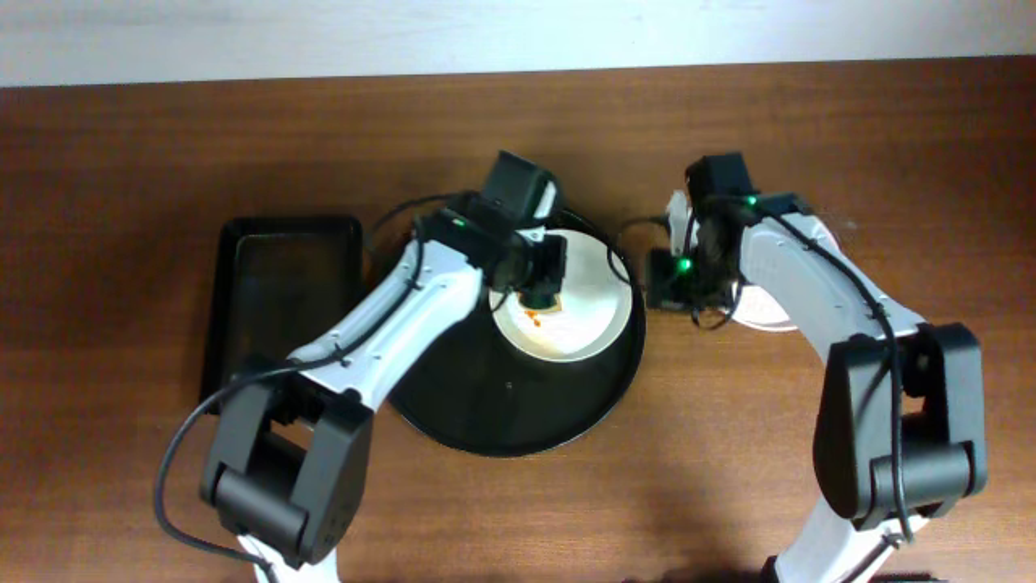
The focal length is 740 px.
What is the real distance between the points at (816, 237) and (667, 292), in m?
0.23
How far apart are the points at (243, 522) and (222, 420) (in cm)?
7.2
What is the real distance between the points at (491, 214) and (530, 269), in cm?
10.8
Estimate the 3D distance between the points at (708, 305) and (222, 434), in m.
0.54
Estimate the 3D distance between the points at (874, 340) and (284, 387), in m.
0.39
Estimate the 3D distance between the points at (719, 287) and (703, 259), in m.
0.04
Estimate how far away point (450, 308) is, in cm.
59.1
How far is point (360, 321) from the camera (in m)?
0.53
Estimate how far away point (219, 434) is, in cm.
47.9
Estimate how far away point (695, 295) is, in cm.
80.3
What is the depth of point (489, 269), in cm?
63.1
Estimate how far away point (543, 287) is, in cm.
78.6
